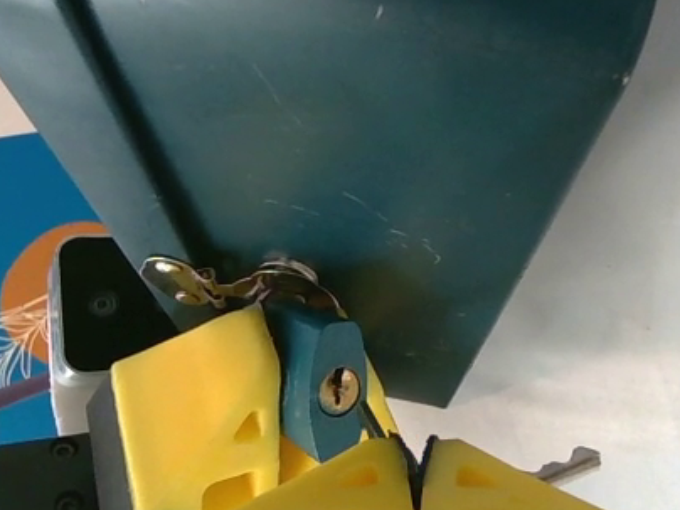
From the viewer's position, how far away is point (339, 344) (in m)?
0.120

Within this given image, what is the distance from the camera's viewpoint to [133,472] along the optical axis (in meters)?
0.121

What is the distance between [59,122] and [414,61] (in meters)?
0.053

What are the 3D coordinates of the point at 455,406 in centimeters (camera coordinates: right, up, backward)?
(6.7, -8.7, -37.8)

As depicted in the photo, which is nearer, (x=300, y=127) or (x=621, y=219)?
(x=300, y=127)

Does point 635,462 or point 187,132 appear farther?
point 635,462

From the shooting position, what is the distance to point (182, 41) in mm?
76

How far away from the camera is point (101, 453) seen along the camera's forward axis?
0.149m

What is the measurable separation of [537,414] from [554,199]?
0.691 ft

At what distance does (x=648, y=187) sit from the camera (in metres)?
0.176

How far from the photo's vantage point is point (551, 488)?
0.075 metres

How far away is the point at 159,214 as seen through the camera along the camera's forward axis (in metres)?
0.115

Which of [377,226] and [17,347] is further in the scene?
[17,347]

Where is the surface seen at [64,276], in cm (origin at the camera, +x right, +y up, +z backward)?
(-7.8, -0.6, -19.7)

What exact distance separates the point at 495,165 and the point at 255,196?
4.0cm

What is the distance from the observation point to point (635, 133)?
0.177m

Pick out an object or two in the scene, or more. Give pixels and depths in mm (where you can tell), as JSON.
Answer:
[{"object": "dark box", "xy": [349, 58], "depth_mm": 72}, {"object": "padlock", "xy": [310, 354], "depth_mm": 117}, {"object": "key", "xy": [571, 465]}]
